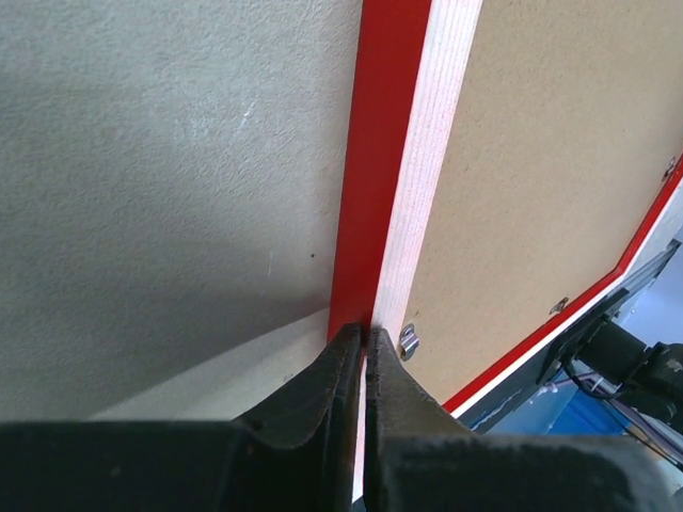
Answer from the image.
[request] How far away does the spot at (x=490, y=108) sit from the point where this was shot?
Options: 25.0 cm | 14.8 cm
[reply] 14.8 cm
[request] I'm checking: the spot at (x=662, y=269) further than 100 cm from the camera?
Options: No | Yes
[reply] No
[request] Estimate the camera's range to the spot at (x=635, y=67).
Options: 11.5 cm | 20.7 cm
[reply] 20.7 cm
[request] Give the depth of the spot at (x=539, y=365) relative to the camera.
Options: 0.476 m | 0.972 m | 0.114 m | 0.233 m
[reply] 0.476 m
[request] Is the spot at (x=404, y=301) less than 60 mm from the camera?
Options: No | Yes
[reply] No
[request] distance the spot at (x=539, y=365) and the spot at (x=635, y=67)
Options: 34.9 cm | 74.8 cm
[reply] 34.9 cm
